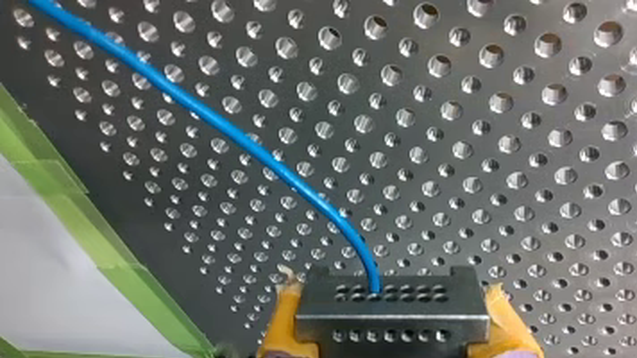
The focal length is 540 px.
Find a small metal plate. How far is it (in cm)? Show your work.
Location: (408, 324)
Edge pixels: (297, 314), (487, 314)
Size in pixels = 487 − 297 = 190 px
Actual size ≈ 3.9 cm
Depth = focal length × actual size / size in pixels = 540 × 3.9 / 190 = 11.1 cm
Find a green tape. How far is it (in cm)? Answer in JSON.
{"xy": [27, 149], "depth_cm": 31.0}
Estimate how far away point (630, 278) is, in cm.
26.5
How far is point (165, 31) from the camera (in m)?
0.23
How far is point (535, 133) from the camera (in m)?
0.22
